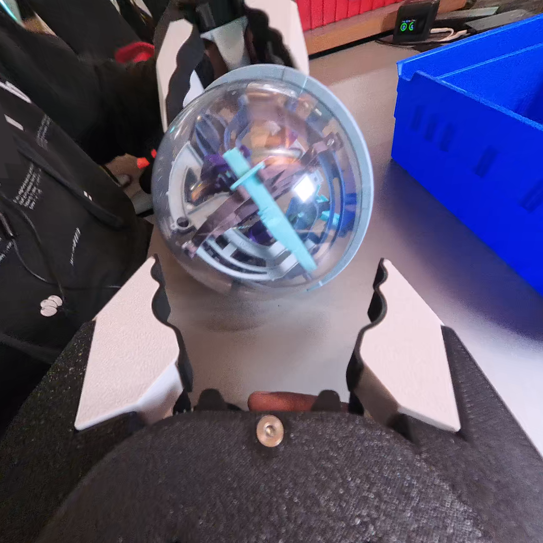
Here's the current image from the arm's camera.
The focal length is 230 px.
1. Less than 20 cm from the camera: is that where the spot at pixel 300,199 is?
yes
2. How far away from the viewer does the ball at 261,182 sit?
12.2 cm
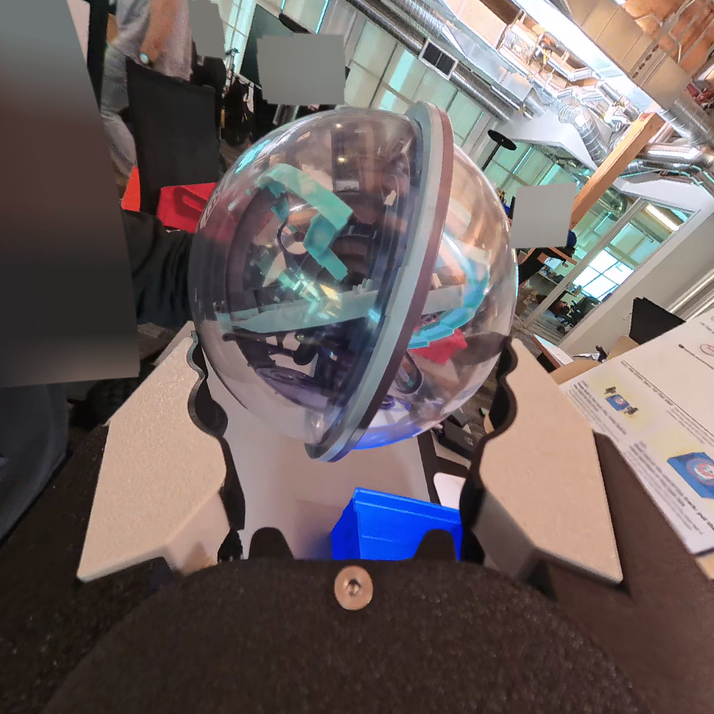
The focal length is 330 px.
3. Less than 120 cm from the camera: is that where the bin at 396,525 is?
yes
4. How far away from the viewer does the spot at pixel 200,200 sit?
102.8 cm
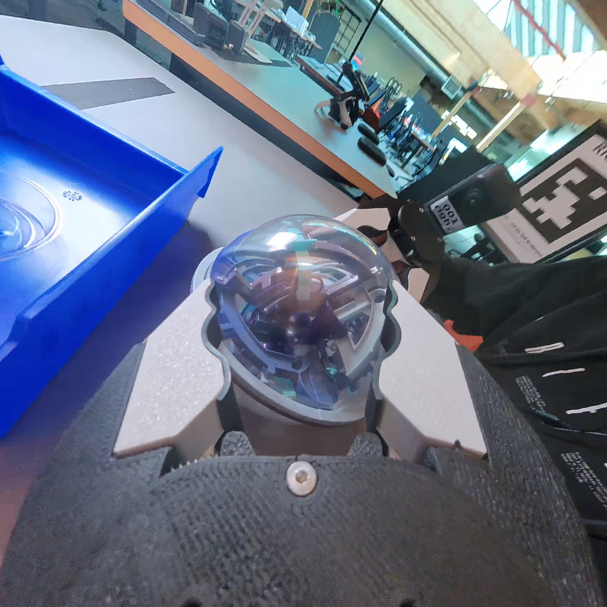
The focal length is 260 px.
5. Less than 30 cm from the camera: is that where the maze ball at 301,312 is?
yes
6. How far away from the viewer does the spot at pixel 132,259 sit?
18.1 cm
